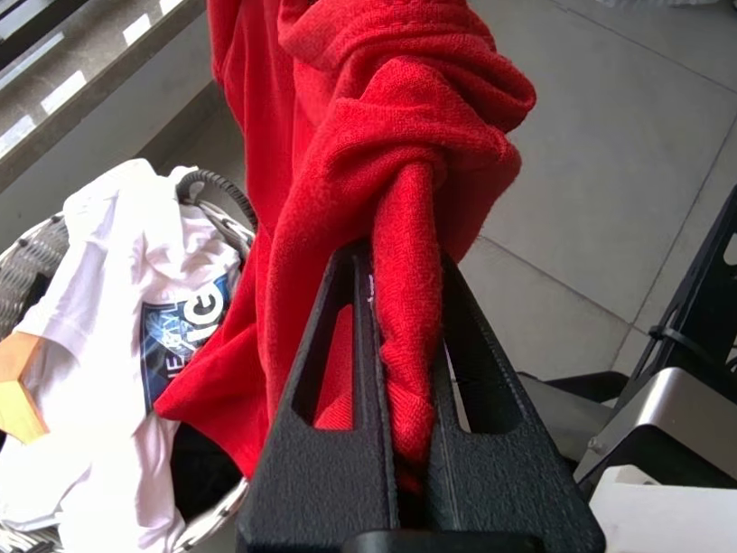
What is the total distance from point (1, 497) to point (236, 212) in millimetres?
358

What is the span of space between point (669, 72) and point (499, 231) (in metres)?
0.56

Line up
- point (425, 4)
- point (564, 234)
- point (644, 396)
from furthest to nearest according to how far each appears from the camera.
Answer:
point (564, 234) → point (644, 396) → point (425, 4)

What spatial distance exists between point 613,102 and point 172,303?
1.00m

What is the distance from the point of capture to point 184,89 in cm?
98.5

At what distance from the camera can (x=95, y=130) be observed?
0.84 metres

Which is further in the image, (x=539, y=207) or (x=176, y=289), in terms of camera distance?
(x=539, y=207)

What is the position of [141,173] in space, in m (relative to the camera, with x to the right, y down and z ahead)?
(-0.249, -0.113, 0.629)

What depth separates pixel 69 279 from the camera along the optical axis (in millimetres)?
588

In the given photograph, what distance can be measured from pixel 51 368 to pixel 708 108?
1278 mm

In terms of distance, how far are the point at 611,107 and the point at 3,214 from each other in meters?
1.11

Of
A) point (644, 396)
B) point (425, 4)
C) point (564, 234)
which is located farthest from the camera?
point (564, 234)

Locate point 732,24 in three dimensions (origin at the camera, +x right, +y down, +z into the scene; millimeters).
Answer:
(800, -554, 1329)

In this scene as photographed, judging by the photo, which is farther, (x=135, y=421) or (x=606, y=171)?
(x=606, y=171)

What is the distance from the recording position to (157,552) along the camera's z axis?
509 mm

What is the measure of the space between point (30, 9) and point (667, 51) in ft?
3.98

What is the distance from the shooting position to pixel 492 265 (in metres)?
1.03

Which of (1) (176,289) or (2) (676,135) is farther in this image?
(2) (676,135)

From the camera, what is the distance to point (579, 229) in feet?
3.54

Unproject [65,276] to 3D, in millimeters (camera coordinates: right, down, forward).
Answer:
(-314, 0, 588)

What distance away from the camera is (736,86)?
1.26 metres

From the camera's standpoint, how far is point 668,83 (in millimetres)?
1244

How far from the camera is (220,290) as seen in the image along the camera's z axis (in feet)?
1.99
